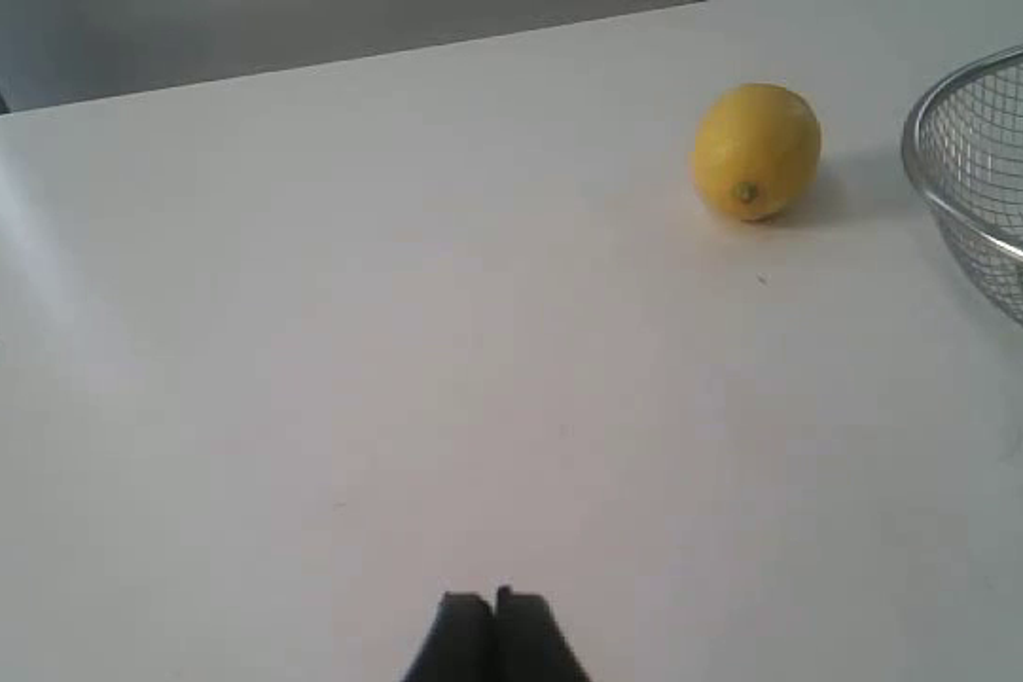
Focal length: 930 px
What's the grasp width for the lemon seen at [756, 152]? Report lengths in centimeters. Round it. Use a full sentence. The width of the lemon seen at [756, 152] is 5 centimeters.
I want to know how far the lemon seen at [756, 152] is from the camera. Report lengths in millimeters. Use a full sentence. From where the picture was taken, the lemon seen at [756, 152] is about 401 millimeters away.
